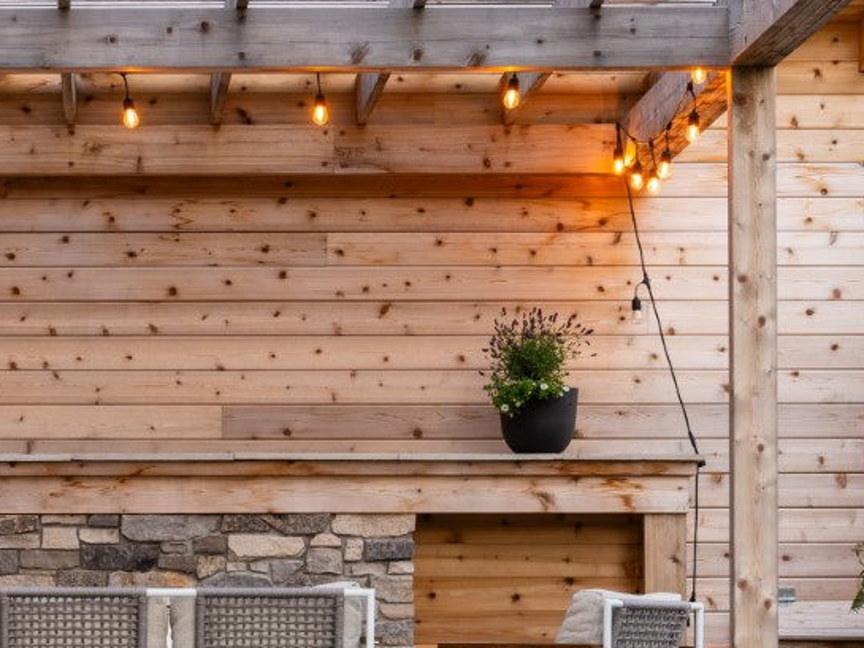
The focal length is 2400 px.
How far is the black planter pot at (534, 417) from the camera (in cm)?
957.8
